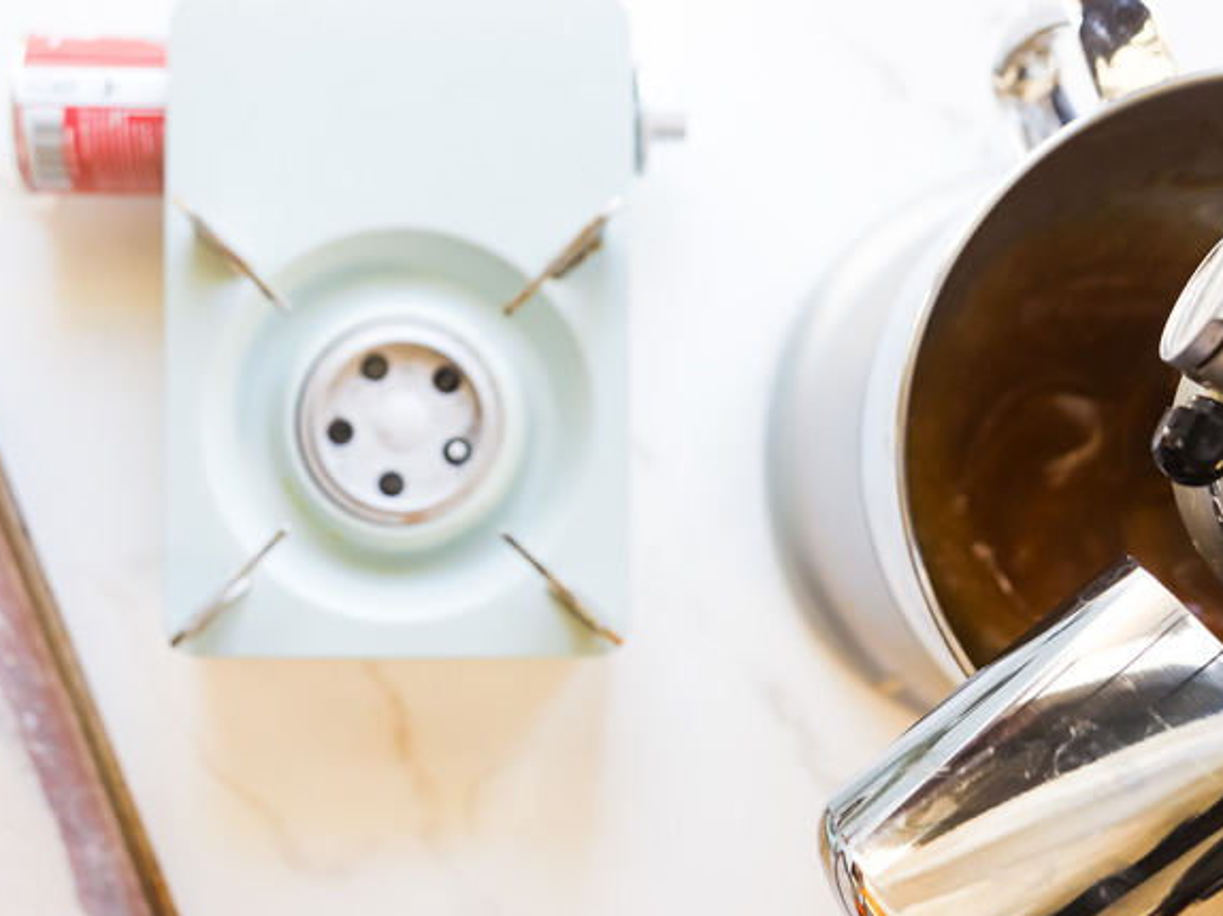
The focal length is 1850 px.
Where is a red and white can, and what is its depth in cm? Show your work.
Pixel: (90, 113)
Edge pixels: (77, 39), (103, 192)
Span in the image = sqrt((103 - 77)**2 + (192 - 39)**2) = 155 px
True span ~ 6.8 cm
Distance = focal length * true span / span in the image = 1850 * 6.8 / 155 = 81.2 cm
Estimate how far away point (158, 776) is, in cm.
85.6
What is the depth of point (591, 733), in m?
0.86
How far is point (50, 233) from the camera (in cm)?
86.8
